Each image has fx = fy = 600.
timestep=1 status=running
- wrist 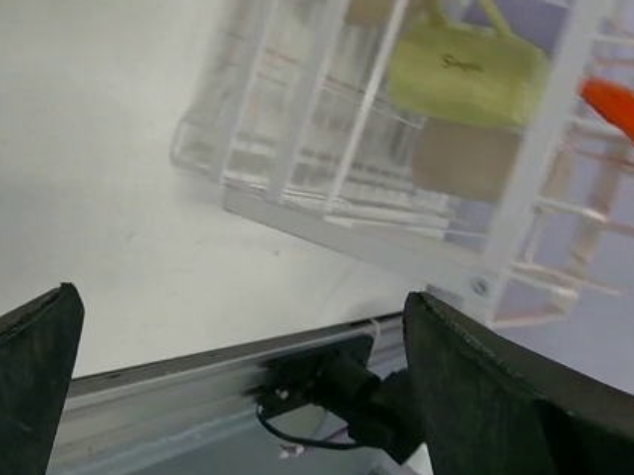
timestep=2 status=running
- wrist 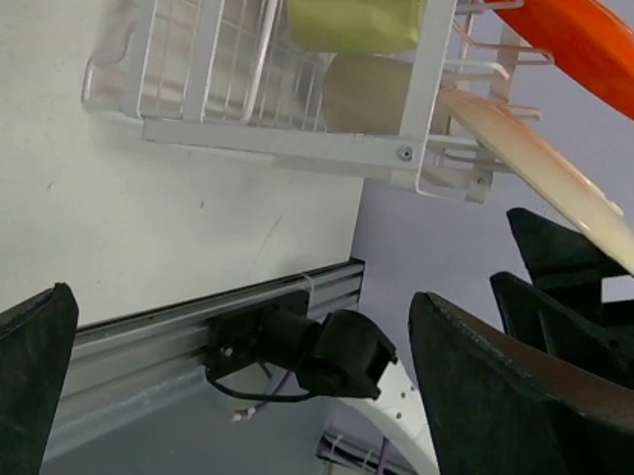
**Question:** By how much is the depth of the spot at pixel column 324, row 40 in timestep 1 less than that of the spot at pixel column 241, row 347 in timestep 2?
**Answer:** 301 millimetres.

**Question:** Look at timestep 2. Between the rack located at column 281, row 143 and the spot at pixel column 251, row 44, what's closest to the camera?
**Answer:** The rack located at column 281, row 143.

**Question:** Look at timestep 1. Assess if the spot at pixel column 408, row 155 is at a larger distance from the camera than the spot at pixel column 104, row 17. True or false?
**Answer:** True.

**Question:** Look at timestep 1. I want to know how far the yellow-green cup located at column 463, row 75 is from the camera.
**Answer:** 475 millimetres.

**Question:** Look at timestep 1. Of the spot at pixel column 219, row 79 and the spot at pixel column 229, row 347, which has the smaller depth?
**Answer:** The spot at pixel column 219, row 79.

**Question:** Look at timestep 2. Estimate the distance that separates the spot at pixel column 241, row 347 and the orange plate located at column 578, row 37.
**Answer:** 460 millimetres.

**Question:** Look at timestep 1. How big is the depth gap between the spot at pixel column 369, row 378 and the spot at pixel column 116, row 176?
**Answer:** 270 millimetres.

